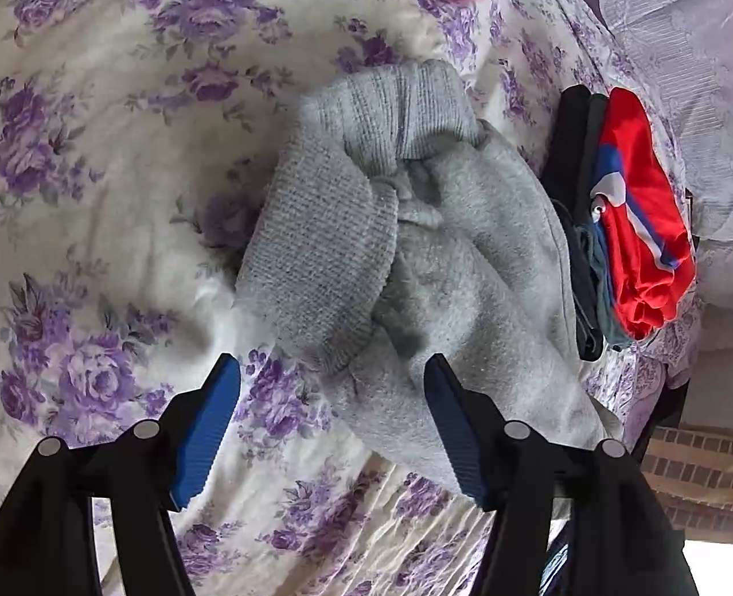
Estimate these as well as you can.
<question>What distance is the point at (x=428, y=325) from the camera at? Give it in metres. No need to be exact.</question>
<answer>The camera is separated from the point at (x=428, y=325) by 0.12 m.</answer>
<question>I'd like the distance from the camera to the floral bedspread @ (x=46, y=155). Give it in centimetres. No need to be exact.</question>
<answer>The distance between the lens and the floral bedspread @ (x=46, y=155) is 7 cm.</answer>
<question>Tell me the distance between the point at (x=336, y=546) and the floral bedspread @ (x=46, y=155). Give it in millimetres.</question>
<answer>As the crow flies, the point at (x=336, y=546) to the floral bedspread @ (x=46, y=155) is 242 mm.</answer>
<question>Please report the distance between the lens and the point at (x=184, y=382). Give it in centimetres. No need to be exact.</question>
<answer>In camera coordinates, the point at (x=184, y=382) has a depth of 11 cm.</answer>
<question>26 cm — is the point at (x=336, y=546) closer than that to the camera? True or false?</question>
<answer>True</answer>
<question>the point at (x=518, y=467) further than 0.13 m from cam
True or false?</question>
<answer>False</answer>
